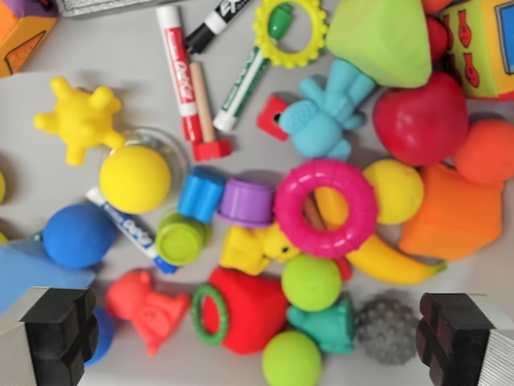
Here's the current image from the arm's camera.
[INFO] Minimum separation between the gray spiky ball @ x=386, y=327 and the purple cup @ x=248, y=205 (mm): 146 mm
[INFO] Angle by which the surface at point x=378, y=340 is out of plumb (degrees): 51 degrees
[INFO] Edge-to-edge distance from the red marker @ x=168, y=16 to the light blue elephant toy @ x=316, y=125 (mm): 77 mm
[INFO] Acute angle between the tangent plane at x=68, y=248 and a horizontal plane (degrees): 3 degrees
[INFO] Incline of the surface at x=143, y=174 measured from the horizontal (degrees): 43 degrees
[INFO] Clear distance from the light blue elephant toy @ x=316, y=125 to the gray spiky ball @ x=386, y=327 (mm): 164 mm
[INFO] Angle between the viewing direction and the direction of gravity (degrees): 18 degrees
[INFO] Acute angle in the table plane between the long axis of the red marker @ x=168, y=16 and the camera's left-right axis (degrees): 81 degrees
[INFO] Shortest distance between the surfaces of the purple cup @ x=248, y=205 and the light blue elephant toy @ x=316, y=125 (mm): 43 mm
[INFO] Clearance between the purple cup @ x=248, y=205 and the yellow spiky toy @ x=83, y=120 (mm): 99 mm
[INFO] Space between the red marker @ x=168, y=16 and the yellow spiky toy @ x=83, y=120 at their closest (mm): 49 mm
